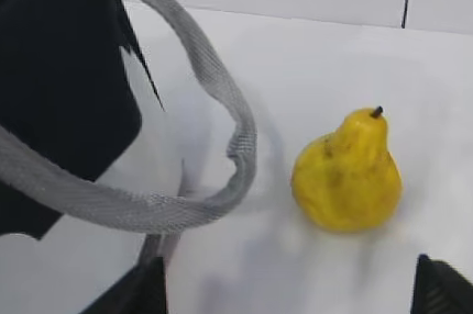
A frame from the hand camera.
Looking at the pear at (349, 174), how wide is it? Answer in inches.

about 2.7 in

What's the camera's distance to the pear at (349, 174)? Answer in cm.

about 33.7 cm

